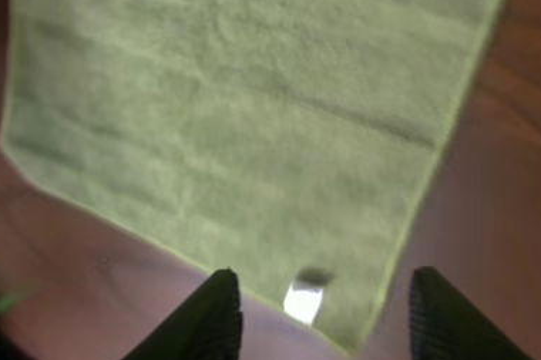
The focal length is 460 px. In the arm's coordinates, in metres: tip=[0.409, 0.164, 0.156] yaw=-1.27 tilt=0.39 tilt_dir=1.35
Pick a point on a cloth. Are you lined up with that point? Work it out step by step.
Cloth: pixel (252, 19)
Going straight down, the gripper lands at: (423, 129)
Offset right in the picture ≈ -0.101 m
Offset up in the picture ≈ 0.056 m
Picture right, in the arm's axes = (cos(yaw), sin(yaw)) = (cos(-1.27), sin(-1.27)) = (0.296, -0.955)
Picture up, in the arm's axes = (-sin(yaw), cos(yaw)) = (0.955, 0.296)
Move = offset right × picture right + offset up × picture up = -0.101 × (0.296, -0.955) + 0.056 × (0.955, 0.296) = (0.024, 0.113) m
Target = tip + move = (0.409, 0.164) + (0.024, 0.113) = (0.433, 0.277) m
Length of the move = √(0.024² + 0.113²) = 0.116 m
Lined up (within 0.02 m)? 0.116 ≥ 0.02, so no
